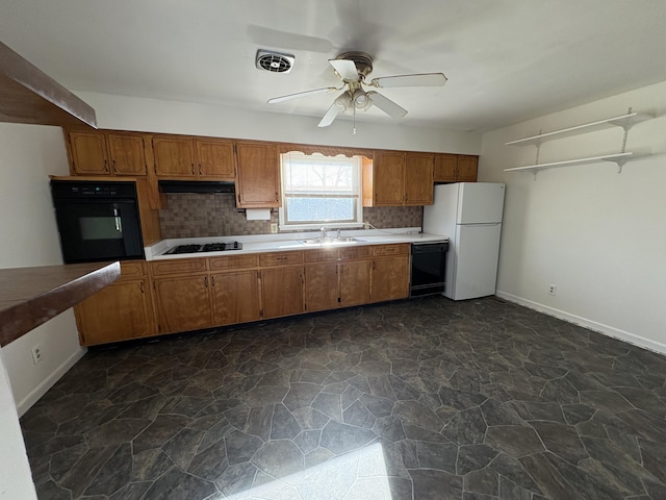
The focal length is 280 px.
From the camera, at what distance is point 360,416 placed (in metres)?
1.99

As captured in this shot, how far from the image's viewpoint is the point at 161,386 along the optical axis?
90.3 inches

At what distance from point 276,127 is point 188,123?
0.95 m

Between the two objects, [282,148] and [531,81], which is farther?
[282,148]

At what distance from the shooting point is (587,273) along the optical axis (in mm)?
3211

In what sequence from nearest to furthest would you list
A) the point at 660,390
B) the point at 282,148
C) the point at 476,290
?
the point at 660,390 < the point at 282,148 < the point at 476,290

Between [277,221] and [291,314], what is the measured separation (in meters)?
1.25

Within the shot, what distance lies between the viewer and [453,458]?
1662 millimetres

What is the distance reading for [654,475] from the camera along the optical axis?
1550 millimetres

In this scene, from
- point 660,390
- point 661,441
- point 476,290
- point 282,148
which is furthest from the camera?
point 476,290

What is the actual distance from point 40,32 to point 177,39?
0.81 meters

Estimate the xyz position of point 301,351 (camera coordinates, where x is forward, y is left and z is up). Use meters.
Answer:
(2.81, 0.32, -1.02)

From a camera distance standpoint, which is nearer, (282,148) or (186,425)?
(186,425)

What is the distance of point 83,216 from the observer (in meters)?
2.59

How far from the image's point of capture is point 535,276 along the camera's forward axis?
3750 millimetres

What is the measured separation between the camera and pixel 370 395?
7.18 feet

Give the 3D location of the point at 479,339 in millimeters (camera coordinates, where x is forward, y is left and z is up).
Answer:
(3004, -1570, -955)

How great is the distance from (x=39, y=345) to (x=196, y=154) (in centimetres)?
216

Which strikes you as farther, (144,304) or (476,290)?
(476,290)

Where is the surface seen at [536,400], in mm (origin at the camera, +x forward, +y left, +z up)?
(2104, -1529, -1130)

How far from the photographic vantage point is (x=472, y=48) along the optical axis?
6.54 feet

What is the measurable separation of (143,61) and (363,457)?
10.4 feet

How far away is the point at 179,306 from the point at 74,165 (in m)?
1.71
